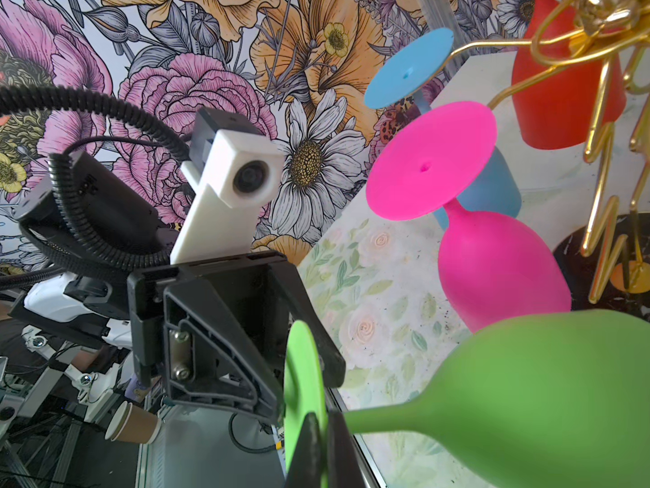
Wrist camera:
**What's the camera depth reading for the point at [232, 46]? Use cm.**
About 60.3 centimetres.

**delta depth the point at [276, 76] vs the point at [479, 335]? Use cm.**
by 52.1 centimetres

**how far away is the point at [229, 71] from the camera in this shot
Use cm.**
It's 61.5 centimetres away.

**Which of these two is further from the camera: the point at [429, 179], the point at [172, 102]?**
The farther one is the point at [172, 102].

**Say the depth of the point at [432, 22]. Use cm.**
Roughly 74.3 centimetres.

